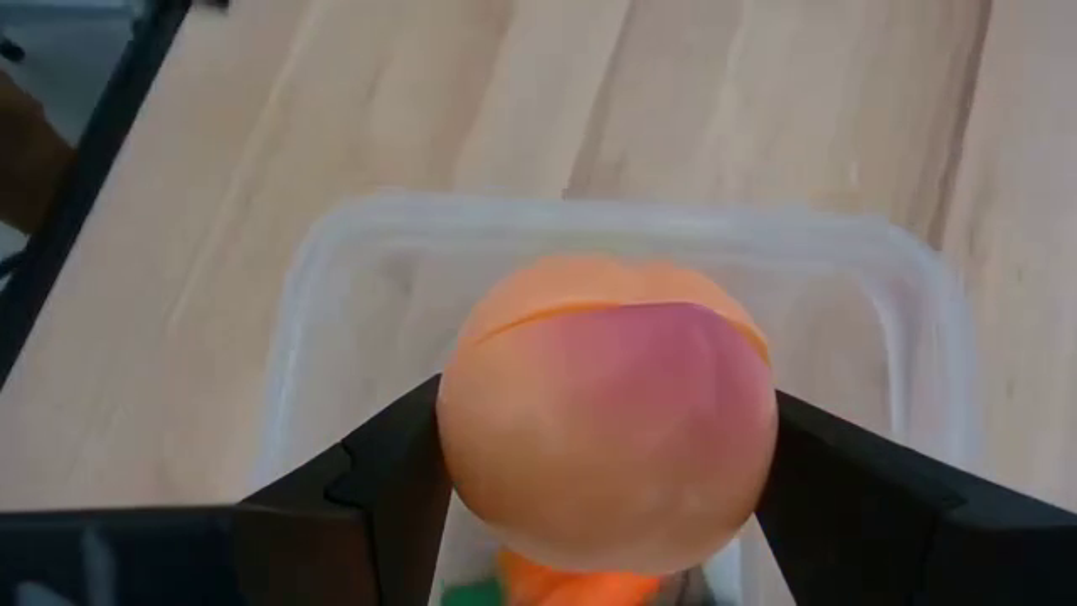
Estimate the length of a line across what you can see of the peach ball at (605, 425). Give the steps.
Real size ~ 4.6 cm
Edge pixels: (598, 571), (614, 260)
Size in pixels = sqrt((614 - 598)**2 + (571 - 260)**2) = 311 px
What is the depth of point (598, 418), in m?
0.073
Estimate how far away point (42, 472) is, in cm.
21.1
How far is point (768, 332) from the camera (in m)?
0.195
